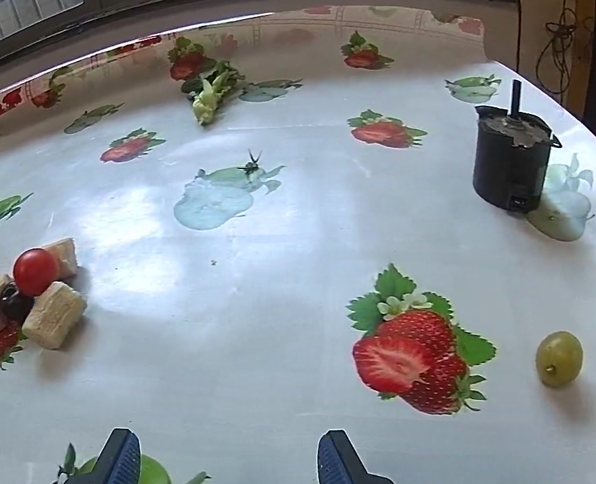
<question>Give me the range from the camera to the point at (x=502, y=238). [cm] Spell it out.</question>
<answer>twenty-six centimetres</answer>
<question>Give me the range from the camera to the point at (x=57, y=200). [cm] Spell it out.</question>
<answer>thirty-six centimetres</answer>
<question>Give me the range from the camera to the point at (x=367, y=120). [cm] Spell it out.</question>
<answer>forty-two centimetres</answer>
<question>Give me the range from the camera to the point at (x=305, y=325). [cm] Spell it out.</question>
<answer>twenty-two centimetres</answer>
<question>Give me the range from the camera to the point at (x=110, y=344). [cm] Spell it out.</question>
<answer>twenty-one centimetres</answer>
